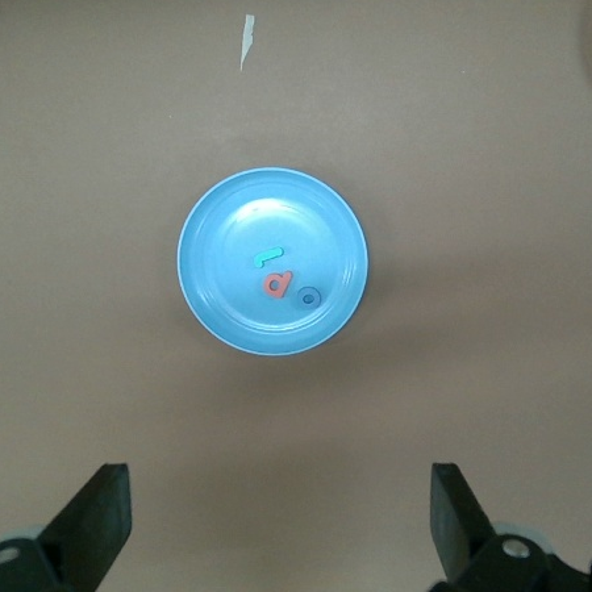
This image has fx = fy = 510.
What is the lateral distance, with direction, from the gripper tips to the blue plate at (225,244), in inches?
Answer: Left: 3 inches
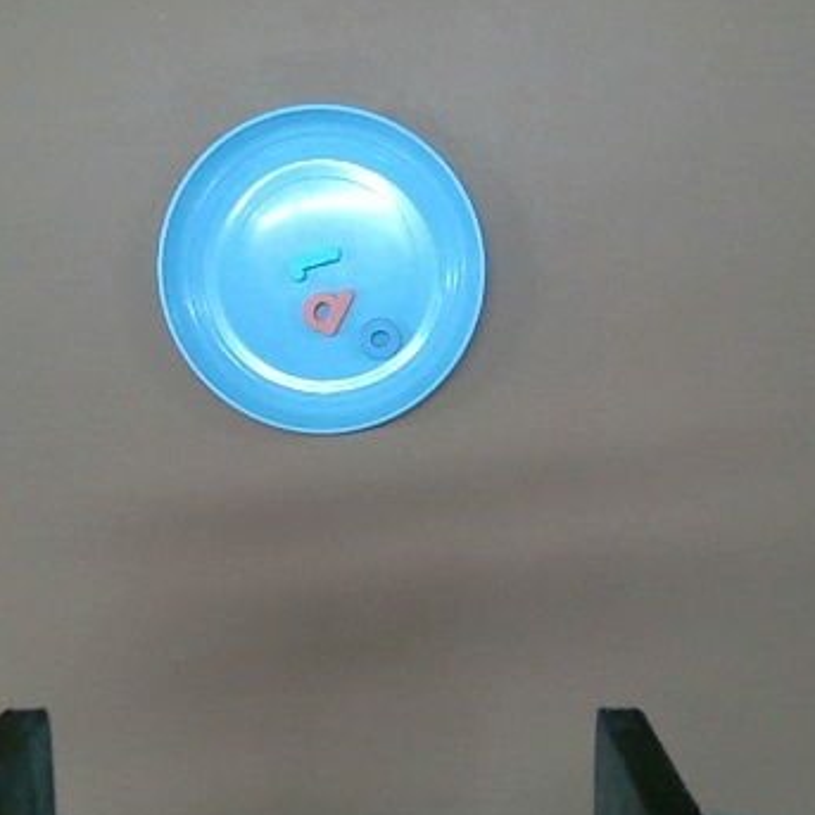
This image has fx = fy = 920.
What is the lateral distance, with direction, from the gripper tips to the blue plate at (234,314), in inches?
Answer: Left: 3 inches
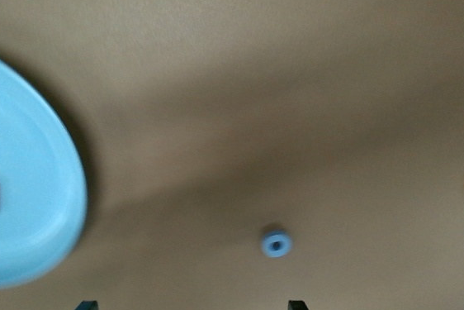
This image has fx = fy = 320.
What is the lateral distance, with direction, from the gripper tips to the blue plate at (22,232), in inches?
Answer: Left: 6 inches
